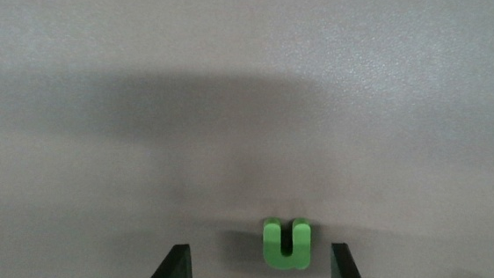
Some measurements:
In the plane at right angles to the fingers, the tool must move to align with the green zigzag letter at (x=279, y=259) by 0.9 centimetres right and 0.2 centimetres down.
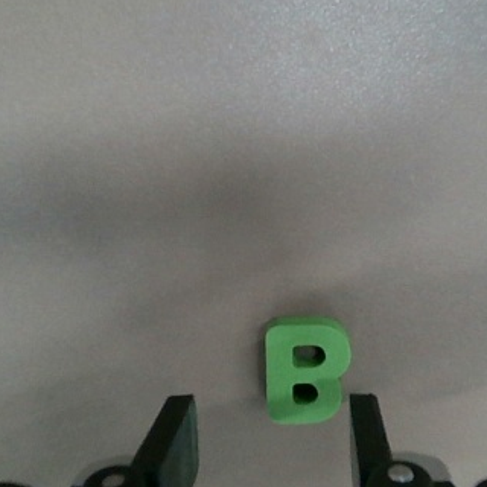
In the plane at right angles to the fingers, the tool must move to align with the small bright-green plastic letter by 1.1 centimetres right and 1.7 centimetres up.
